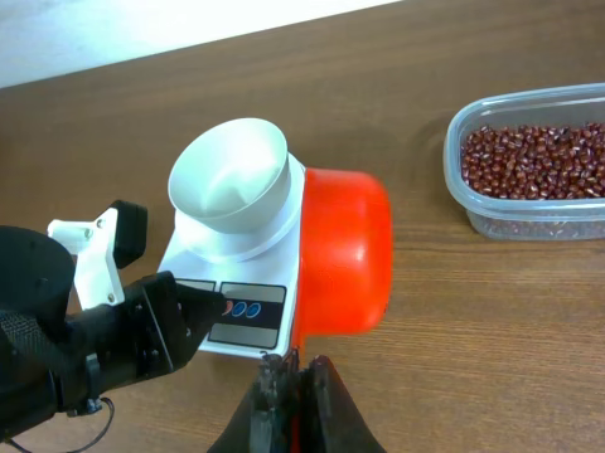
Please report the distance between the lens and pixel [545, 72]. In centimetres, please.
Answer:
Approximately 43.6 cm.
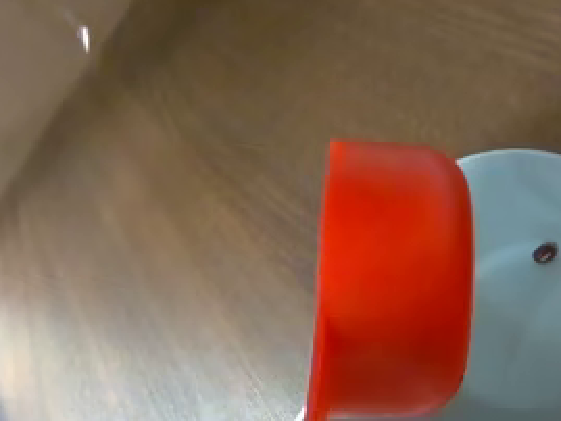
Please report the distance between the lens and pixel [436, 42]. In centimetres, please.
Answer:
Approximately 41.9 cm.
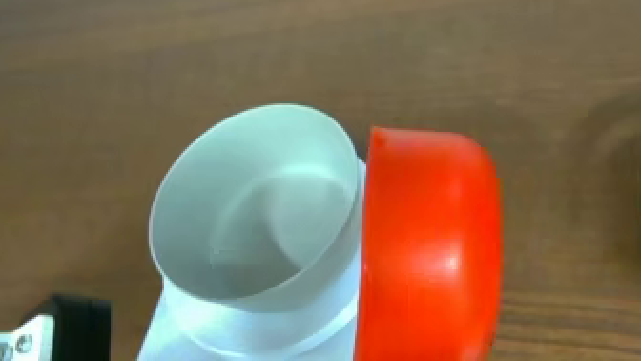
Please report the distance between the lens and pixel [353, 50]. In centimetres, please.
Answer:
Approximately 49.0 cm.
